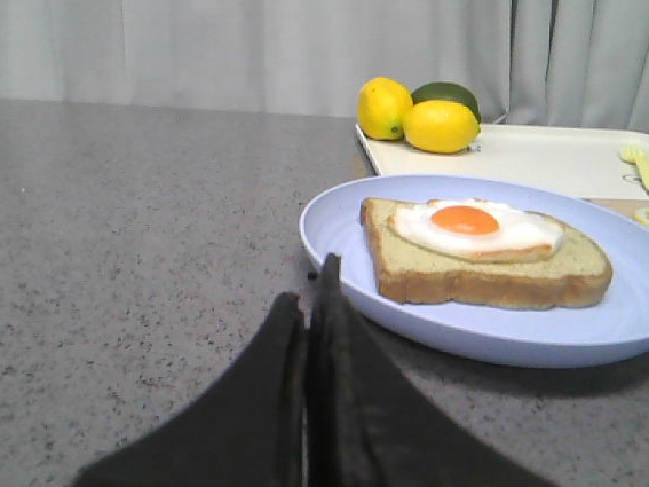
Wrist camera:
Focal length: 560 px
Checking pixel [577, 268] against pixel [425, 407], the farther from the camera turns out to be pixel [577, 268].
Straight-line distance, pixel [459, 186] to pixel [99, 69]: 52.9 centimetres.
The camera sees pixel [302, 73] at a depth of 75.1 centimetres.
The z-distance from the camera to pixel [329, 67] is 74.9 centimetres.
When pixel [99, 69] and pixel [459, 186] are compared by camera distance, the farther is pixel [99, 69].
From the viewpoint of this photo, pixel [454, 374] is 27.1 centimetres away.
